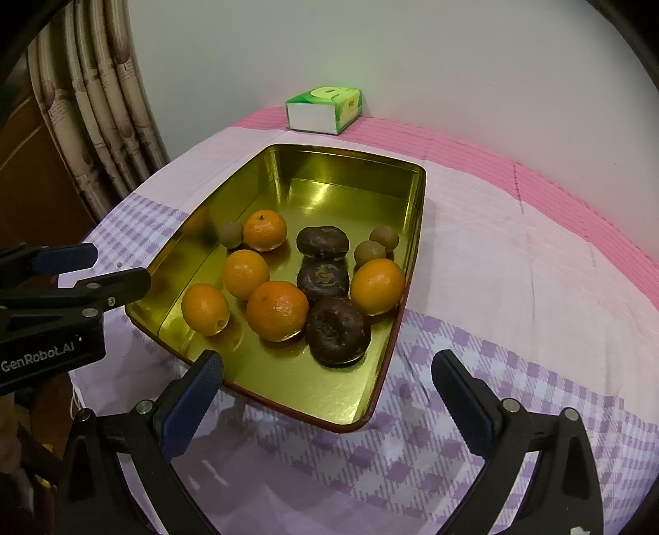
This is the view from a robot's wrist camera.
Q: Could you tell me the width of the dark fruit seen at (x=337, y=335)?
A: about 4 centimeters
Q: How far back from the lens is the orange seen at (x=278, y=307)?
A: about 15 centimeters
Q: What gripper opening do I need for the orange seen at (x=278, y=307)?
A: about 4 centimeters
